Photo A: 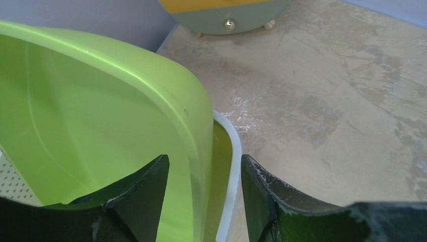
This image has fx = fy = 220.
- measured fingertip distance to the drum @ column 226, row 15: 13.0 inches
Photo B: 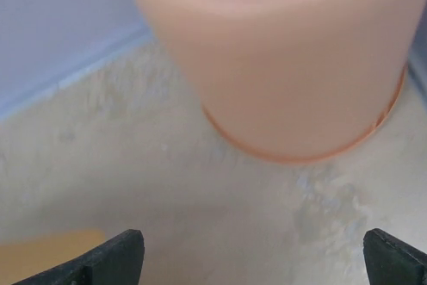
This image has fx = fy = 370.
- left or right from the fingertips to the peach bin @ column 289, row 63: right
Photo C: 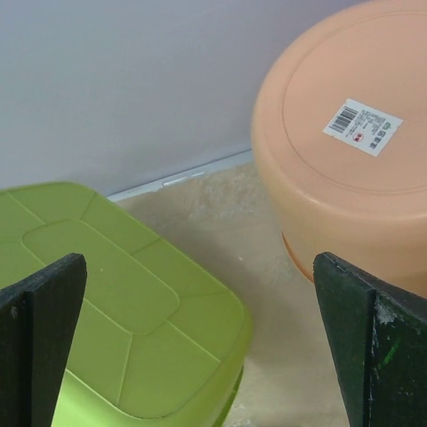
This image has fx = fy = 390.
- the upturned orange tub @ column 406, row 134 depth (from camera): 10.0 inches
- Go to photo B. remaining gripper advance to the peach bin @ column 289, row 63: 4.6 inches
